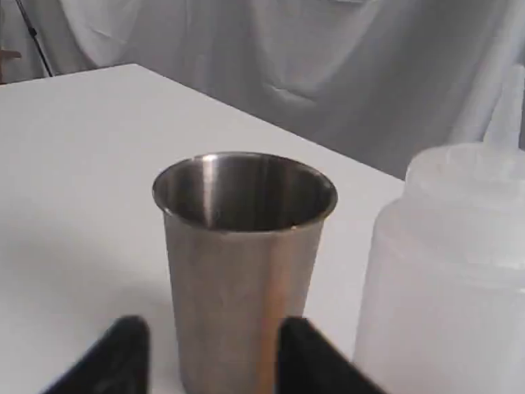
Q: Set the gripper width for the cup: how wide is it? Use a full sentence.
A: Side to side, the width of the cup is about 7.2 centimeters.
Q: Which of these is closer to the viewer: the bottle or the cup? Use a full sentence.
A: Of the bottle and the cup, nearest the camera position is the bottle.
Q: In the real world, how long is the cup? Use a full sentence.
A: The overall length of the cup works out to 13.5 centimeters.
